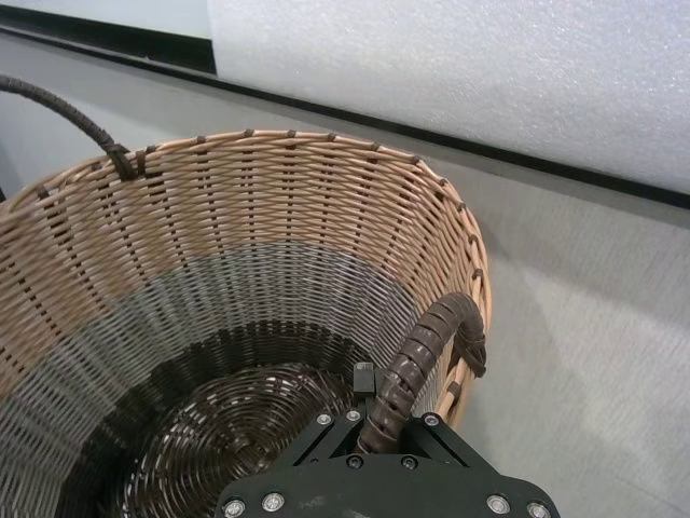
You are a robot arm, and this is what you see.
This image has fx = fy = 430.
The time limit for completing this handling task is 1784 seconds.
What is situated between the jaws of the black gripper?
A curved brown handle
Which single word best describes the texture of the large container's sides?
Woven
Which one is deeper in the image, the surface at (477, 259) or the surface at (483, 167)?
the surface at (483, 167)
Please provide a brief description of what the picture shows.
A black robotic gripper is positioned at the handle of a large, empty wicker basket with tan, grey and dark brown bands, standing on a pale surface.
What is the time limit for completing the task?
1784 seconds
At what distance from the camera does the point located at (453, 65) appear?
0.384 m
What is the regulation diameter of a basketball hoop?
A regulation basketball hoop has an inner diameter of 18 inches, or about 46 centimetres.
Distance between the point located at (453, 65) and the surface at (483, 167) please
0.106 m
